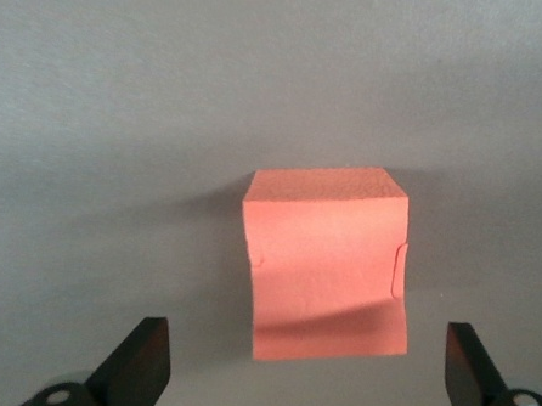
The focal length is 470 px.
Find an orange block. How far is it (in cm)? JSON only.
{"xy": [325, 229], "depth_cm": 16.5}
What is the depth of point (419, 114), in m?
0.218
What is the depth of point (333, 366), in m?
0.240
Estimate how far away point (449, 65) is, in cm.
21.5
